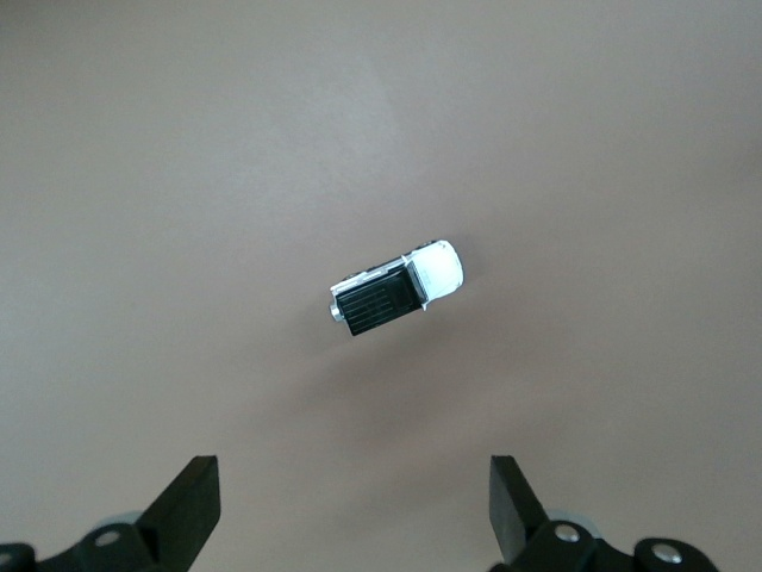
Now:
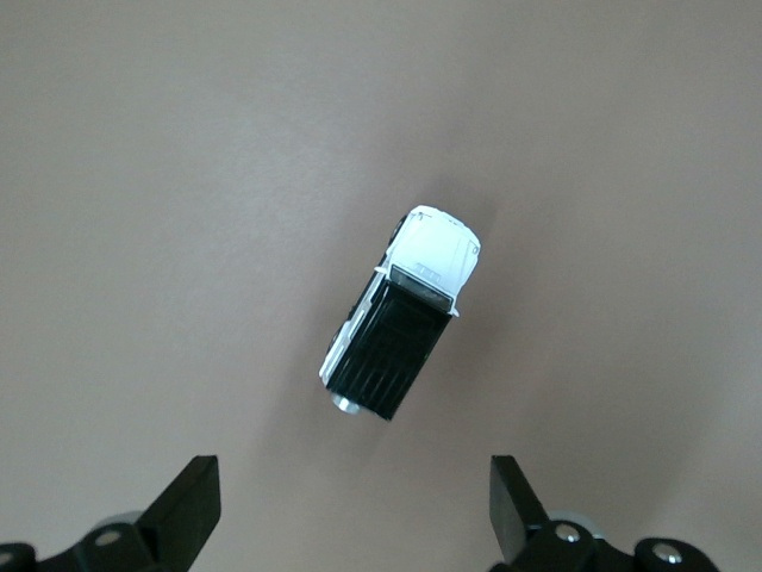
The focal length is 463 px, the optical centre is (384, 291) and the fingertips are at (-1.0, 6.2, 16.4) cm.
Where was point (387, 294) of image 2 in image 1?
[399, 273]
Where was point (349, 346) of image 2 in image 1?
[360, 285]
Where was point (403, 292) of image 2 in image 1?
[408, 278]
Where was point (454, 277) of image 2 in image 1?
[436, 290]
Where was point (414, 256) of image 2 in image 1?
[425, 265]
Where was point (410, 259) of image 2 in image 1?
[422, 264]
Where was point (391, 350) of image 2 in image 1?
[381, 302]
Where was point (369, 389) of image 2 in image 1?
[355, 313]
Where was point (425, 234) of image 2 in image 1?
[439, 257]
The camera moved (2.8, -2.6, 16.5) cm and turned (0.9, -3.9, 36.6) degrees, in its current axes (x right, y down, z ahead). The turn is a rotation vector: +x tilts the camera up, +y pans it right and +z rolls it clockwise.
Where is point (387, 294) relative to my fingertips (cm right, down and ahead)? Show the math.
Same point in image 1: (399, 273)
Lens distortion: small
Without the rotation = (399, 273) rotated by (-0.9, 3.9, -36.6) degrees = (417, 265)
Disparity in x = 417 - 387 = 30 px
Pixels from centre = 417 - 384 = 33 px
Depth = (focal length * move right - pixels from centre * move ahead) / disparity = (463 * 2.8 - 33 * 16.5) / 30 = (1296.4 - 544.5) / 30 = 751.9 / 30 = 25.1 cm
Right of the camera = (x - centre x) * depth / focal length = (387 - 384) * 25.1 / 463 = 0.2 cm
Down from the camera = (y - centre y) * depth / focal length = (294 - 291) * 25.1 / 463 = 0.2 cm
From the fingertips = (right, down, depth) - fingertips = (0.2, 0.2, 25.1) - (-1.0, 6.2, 16.4) = (1.2, -6.0, 8.7) cm
If I closed now, would that point be between the fingertips? no
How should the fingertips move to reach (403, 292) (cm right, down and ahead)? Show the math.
Same point in image 1: (408, 278)
Lens distortion: small
Without the rotation = (408, 278) rotated by (-0.9, 3.9, -36.6) degrees = (427, 263)
Disparity in y = 263 - 292 = -29 px
Pixels from centre = 263 - 291 = -28 px
Depth = (focal length * move down - pixels from centre * move ahead) / disparity = (463 * (-2.6) - (-28) * 16.5) / (-29) = (-1203.8 - (-462)) / (-29) = -741.8 / (-29) = 25.6 cm
Right of the camera = (x - centre x) * depth / focal length = (403 - 384) * 25.6 / 463 = 1.1 cm
Down from the camera = (y - centre y) * depth / focal length = (292 - 291) * 25.6 / 463 = 0.1 cm
From the fingertips = (right, down, depth) - fingertips = (1.1, 0.1, 25.6) - (-1.0, 6.2, 16.4) = (2.1, -6.1, 9.2) cm
If I closed now, would that point be between the fingertips? no
